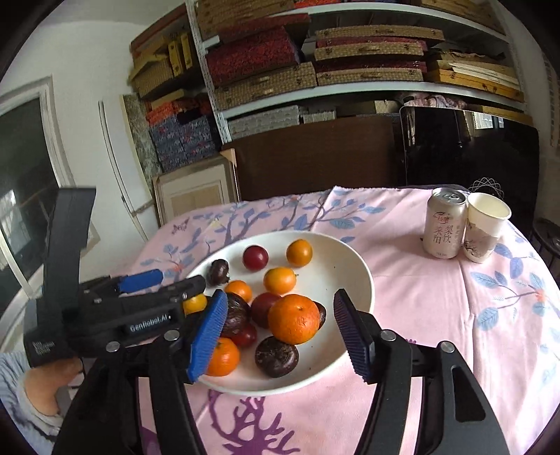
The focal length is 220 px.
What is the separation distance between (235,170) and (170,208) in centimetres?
54.0

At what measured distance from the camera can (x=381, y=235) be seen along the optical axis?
0.331 meters

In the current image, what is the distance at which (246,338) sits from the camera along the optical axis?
0.201 m

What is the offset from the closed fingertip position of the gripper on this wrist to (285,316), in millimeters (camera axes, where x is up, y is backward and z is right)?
(-28, -42, 2)

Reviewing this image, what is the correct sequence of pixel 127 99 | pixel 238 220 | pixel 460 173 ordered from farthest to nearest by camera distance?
pixel 127 99
pixel 460 173
pixel 238 220

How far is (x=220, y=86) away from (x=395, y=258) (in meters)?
1.138

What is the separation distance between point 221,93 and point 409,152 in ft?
3.204

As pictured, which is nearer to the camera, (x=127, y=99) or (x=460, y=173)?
(x=460, y=173)

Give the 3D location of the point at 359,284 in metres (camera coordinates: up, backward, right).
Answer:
(-0.052, -0.234, 0.091)

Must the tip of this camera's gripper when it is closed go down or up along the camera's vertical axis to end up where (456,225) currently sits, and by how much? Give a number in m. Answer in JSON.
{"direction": "up", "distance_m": 0.054}

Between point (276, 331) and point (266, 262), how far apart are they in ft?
0.493

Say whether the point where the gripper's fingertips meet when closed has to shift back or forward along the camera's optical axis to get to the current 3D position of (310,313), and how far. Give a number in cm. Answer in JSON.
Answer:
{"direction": "forward", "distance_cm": 4.4}

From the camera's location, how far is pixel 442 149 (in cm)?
70.7

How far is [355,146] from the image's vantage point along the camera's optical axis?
0.912 m

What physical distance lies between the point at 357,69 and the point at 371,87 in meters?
0.111

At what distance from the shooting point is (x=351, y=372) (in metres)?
0.170

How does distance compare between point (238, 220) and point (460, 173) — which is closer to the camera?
point (238, 220)

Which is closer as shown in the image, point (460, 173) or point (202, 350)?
point (202, 350)

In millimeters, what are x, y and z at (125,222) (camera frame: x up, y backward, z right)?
(107, -1124, -1011)

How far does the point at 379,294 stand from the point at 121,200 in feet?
4.791

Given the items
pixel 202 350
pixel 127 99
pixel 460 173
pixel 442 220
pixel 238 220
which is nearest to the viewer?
pixel 202 350

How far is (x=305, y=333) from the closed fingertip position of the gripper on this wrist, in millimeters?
60

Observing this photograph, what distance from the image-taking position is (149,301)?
124mm

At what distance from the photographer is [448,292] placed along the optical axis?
203 mm

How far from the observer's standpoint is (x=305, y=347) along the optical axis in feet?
0.664

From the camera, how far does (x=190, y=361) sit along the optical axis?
0.065 meters

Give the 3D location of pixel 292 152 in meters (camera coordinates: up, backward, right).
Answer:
(0.429, -1.017, 0.056)
